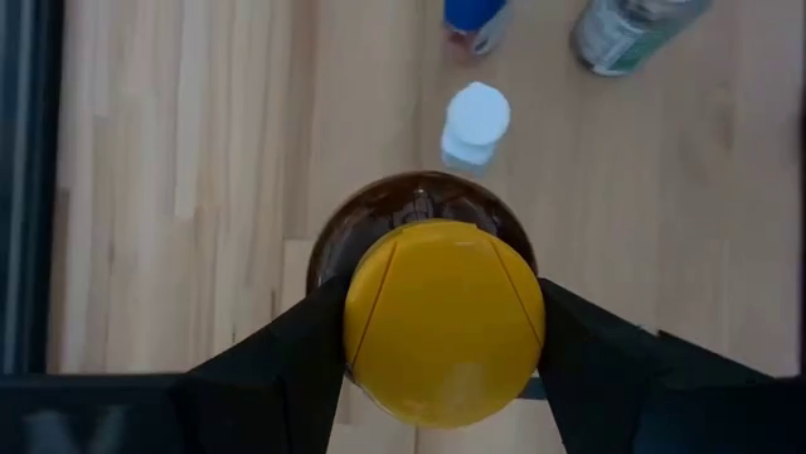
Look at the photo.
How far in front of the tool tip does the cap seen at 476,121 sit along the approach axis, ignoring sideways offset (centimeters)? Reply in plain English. For the fingertips to be even with the cap seen at 476,121, the arm must advance 17 cm.
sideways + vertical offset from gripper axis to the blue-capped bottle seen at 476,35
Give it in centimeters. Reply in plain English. The in-plane displacement from the gripper axis to the blue-capped bottle seen at 476,35 amounts to 4 cm right and 9 cm up.
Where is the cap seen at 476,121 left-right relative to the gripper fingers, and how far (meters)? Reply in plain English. The sideways correction needed to align the end effector with the cap seen at 476,121 is 0.03 m right.
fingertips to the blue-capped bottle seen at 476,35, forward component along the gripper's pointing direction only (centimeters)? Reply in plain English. For the fingertips to be even with the blue-capped bottle seen at 476,35, the arm must advance 22 cm.
